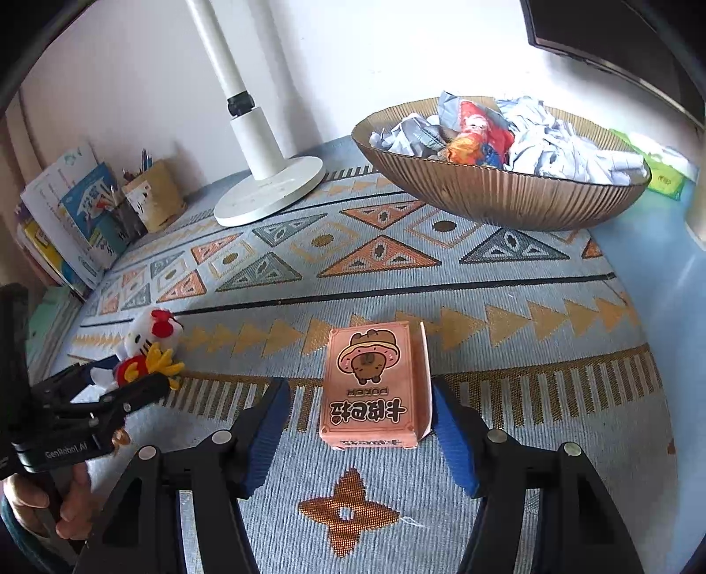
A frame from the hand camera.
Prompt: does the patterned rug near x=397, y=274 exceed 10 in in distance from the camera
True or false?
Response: False

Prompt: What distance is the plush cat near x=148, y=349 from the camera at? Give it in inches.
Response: 5.9

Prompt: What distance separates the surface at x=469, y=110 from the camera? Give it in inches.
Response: 6.0

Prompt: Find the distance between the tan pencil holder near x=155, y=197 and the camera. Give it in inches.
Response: 13.7

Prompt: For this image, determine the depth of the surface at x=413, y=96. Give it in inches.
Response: 11.1

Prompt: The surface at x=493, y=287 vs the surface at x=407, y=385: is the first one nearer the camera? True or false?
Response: False

